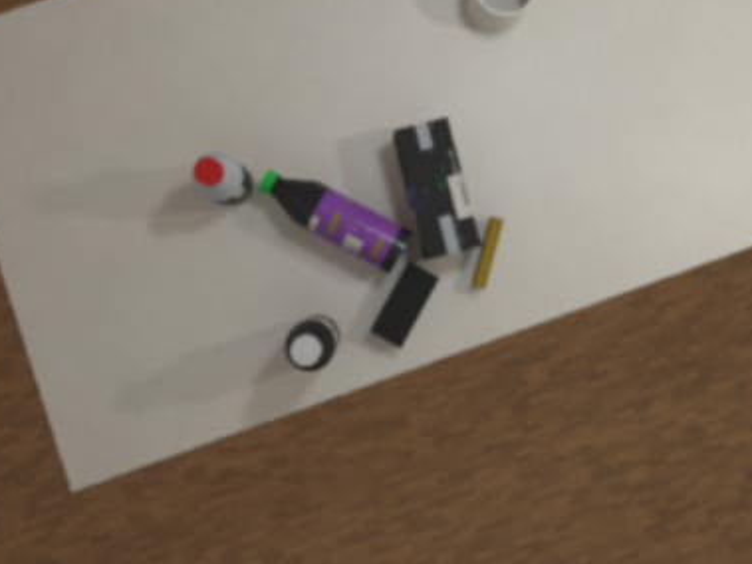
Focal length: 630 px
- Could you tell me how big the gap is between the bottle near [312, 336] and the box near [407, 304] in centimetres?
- 3.7 cm.
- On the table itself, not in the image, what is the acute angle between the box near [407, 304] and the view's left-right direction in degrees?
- 61°.
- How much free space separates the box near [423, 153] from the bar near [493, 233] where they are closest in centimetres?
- 0.9 cm.
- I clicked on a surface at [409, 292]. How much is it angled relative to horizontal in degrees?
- 0°.
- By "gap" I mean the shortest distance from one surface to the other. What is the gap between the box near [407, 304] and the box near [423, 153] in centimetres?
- 1.0 cm.
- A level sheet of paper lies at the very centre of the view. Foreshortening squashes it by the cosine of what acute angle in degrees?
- 1°.
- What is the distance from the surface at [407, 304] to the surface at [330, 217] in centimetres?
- 14.1 cm.
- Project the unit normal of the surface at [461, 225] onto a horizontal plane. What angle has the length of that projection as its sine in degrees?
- 0°.
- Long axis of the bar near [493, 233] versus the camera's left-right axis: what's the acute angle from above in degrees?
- 74°.
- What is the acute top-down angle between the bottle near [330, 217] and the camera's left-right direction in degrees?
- 28°.
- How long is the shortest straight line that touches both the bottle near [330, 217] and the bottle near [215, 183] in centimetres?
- 1.2 cm.
